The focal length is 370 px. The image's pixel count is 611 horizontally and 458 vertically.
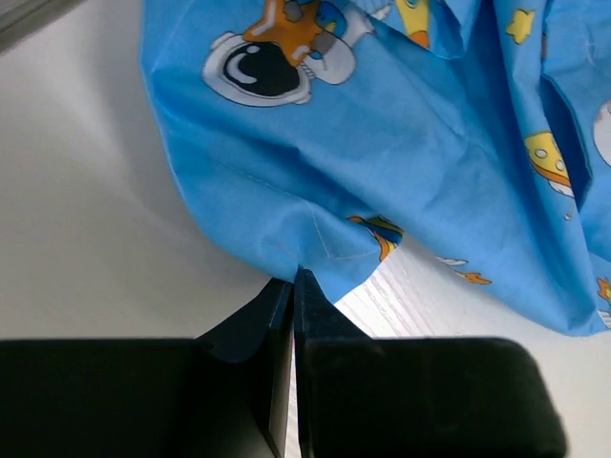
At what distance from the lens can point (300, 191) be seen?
0.137 metres

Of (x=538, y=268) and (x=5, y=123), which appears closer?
(x=5, y=123)

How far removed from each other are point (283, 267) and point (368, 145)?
0.170 feet

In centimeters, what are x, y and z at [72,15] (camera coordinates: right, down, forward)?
(-7.6, -7.0, 11.9)

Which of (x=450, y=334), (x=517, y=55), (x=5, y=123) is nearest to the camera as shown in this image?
(x=5, y=123)

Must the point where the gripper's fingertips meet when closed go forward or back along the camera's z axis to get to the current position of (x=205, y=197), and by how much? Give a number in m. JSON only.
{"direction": "back", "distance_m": 0.025}

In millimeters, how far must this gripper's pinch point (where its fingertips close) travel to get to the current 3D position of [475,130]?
100

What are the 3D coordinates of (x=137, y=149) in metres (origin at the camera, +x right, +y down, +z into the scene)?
(-0.060, -0.030, 0.130)

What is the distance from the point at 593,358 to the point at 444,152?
8.07 inches

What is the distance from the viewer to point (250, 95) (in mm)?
121

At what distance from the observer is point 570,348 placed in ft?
0.767

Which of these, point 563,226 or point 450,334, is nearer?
point 563,226

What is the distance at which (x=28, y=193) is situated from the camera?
12.0 centimetres

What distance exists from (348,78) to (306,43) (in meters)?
0.019

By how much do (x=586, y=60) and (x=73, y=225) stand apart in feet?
0.780

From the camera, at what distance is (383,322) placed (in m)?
0.178

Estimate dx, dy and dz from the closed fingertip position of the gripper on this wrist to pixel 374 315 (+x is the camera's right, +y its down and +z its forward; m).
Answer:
(0.037, 0.022, 0.026)

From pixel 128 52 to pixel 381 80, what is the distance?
0.286 feet

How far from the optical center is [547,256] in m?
0.171

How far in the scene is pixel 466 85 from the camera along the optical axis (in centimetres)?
16.0

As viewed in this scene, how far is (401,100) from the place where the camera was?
5.24 inches

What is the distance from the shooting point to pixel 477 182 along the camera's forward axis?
151mm

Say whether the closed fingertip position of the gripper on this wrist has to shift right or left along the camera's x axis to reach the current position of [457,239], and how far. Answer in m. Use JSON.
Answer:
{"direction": "right", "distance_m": 0.063}

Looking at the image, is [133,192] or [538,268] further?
[538,268]

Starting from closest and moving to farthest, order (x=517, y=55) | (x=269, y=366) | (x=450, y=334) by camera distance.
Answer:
(x=269, y=366)
(x=517, y=55)
(x=450, y=334)

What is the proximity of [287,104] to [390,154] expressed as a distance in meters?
0.039

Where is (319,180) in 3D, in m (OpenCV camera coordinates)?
(0.004, -0.020, 0.137)
